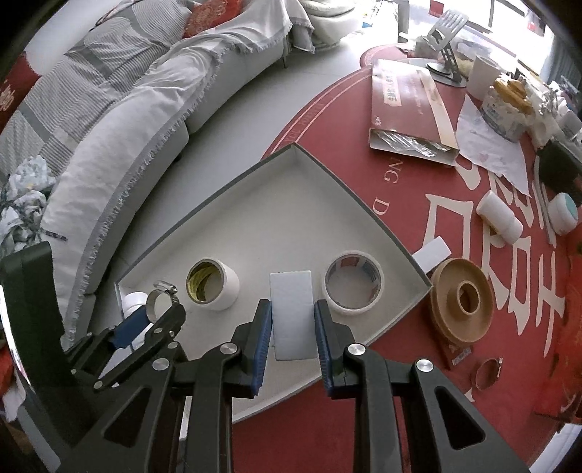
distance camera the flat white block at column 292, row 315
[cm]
About 12.0 centimeters.

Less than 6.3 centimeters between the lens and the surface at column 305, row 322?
No.

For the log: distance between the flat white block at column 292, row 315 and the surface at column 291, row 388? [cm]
About 10.6 centimeters.

